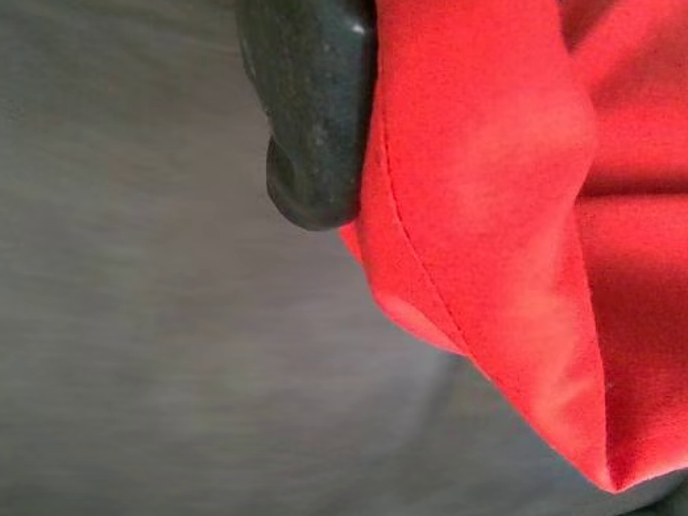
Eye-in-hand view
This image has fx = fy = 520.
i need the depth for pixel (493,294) 2.4 in.
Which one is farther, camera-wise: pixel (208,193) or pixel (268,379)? Pixel (268,379).
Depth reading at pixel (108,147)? 10.4 in.
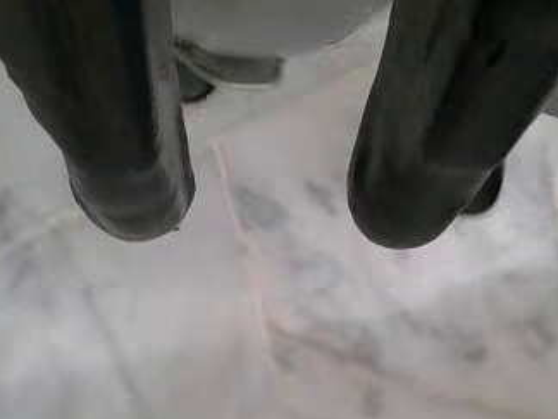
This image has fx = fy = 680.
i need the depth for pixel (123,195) 3.3 in.
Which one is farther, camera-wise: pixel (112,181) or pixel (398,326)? Pixel (398,326).
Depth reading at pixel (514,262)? 26.4 in.
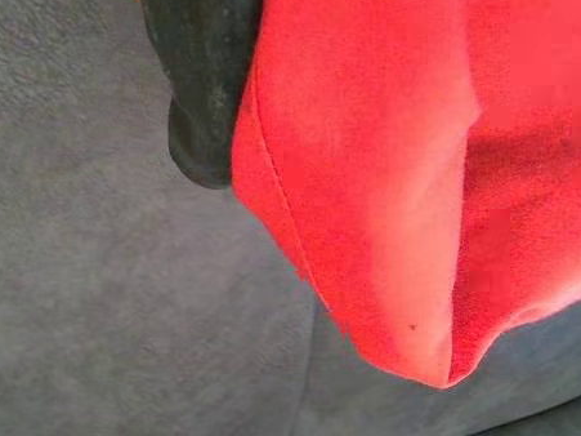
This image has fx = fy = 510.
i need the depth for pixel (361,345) 3.0 in.
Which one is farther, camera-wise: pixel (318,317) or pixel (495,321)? Pixel (318,317).
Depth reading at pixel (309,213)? 2.4 in.
